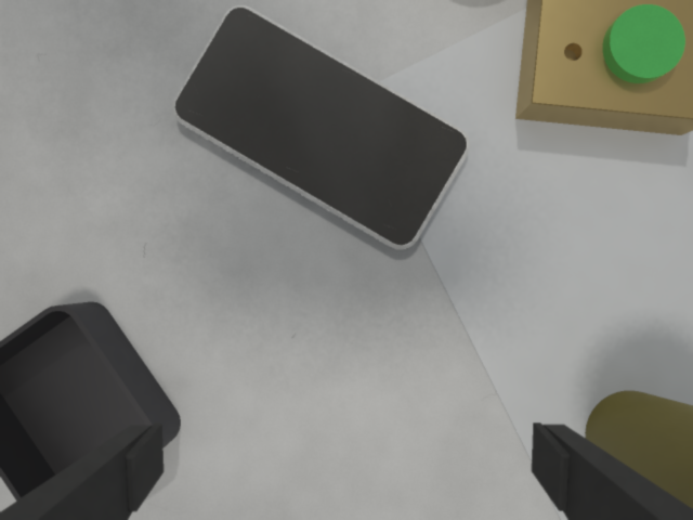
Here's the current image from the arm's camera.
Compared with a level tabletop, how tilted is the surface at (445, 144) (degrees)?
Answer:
0
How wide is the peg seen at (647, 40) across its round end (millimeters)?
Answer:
34
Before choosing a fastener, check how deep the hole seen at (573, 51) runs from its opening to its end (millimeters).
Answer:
7
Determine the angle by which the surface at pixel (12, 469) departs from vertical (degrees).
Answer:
0
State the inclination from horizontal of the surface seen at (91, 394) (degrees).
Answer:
0
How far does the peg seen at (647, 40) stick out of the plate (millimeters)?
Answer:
7
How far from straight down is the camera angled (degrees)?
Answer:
2
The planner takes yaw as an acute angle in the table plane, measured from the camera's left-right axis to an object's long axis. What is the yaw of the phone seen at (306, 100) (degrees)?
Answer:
31
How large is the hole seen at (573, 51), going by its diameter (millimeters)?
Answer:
8
